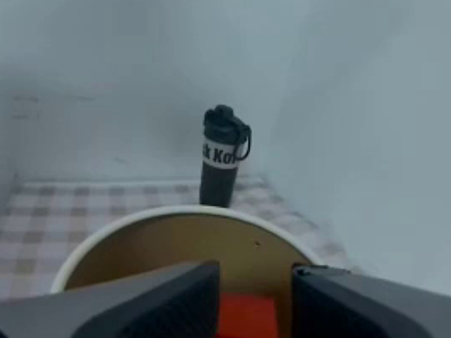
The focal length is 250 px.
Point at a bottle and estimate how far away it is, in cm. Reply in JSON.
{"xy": [228, 139], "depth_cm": 48.5}
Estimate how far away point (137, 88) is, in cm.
53.0
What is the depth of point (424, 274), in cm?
33.5
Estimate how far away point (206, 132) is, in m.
0.496
